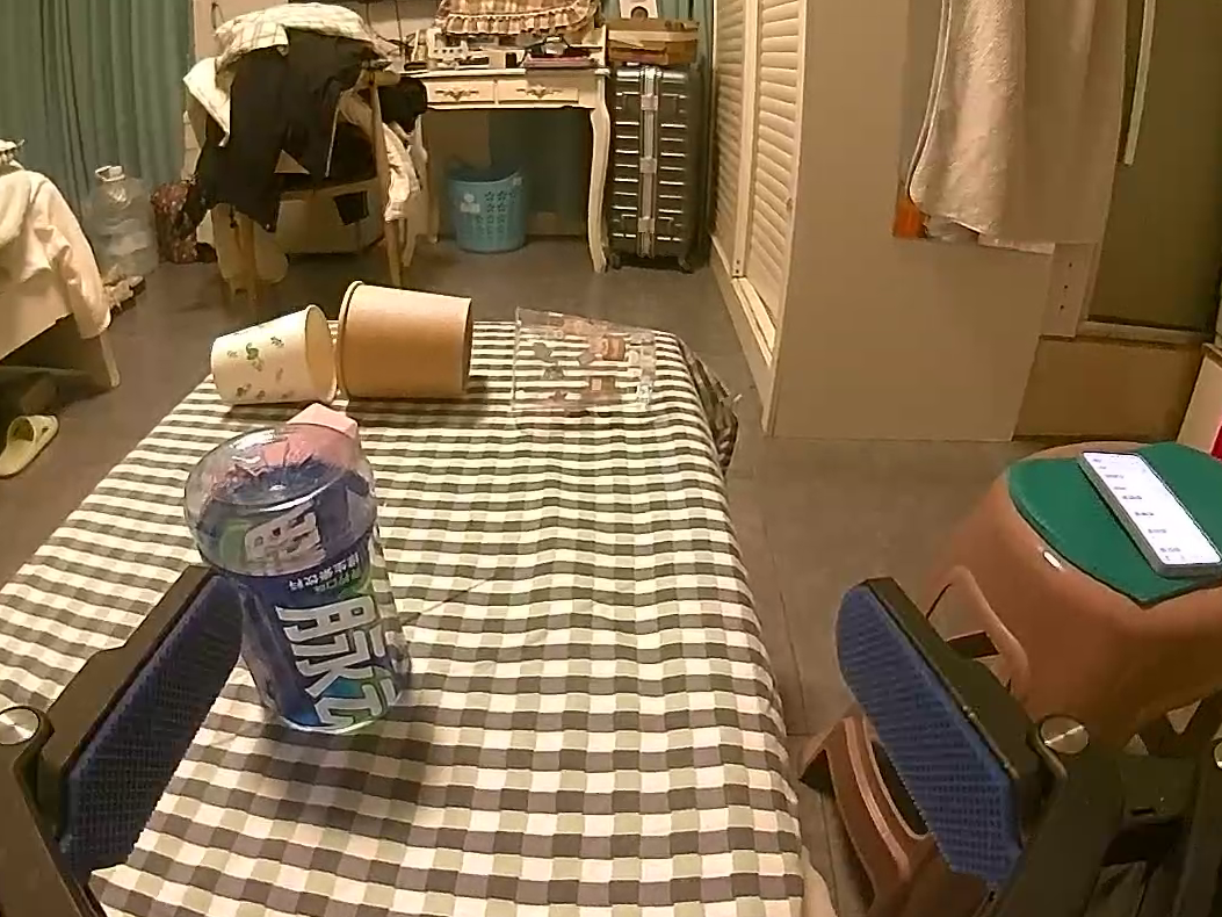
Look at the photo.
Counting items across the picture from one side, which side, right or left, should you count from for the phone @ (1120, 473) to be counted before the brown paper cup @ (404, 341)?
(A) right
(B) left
A

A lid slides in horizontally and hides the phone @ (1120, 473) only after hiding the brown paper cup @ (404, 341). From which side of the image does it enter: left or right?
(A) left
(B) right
A

